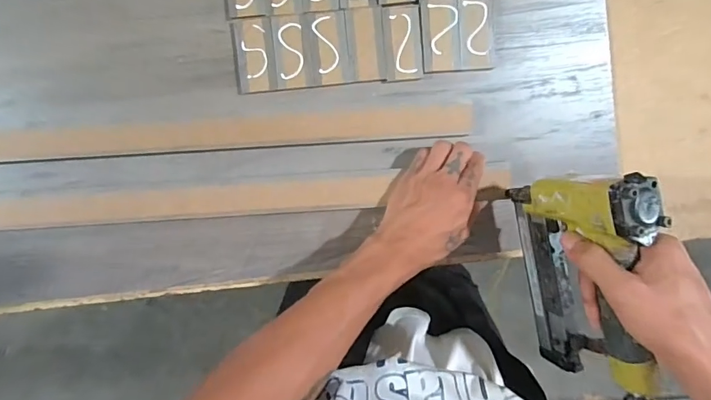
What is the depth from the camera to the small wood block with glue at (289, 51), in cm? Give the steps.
Edges: (287, 16), (295, 88)
Real size across the view ≈ 7.9 cm
Size in the image = √((295 - 287)² + (88 - 16)²) = 72 px
Focal length ≈ 420 px
Depth = focal length × real size / size in the image = 420 × 7.9 / 72 = 46.1 cm
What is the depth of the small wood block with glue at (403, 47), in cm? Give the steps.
Edges: (400, 5), (405, 80)
Real size across the view ≈ 8.2 cm
Size in the image = √((405 - 400)² + (80 - 5)²) = 75 px
Depth = focal length × real size / size in the image = 420 × 8.2 / 75 = 45.9 cm
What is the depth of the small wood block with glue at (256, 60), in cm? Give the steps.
Edges: (249, 18), (257, 93)
Real size across the view ≈ 8.3 cm
Size in the image = √((257 - 249)² + (93 - 18)²) = 75 px
Depth = focal length × real size / size in the image = 420 × 8.3 / 75 = 46.5 cm
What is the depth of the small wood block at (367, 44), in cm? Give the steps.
Edges: (362, 7), (368, 81)
Real size across the view ≈ 8.1 cm
Size in the image = √((368 - 362)² + (81 - 7)²) = 74 px
Depth = focal length × real size / size in the image = 420 × 8.1 / 74 = 46.0 cm
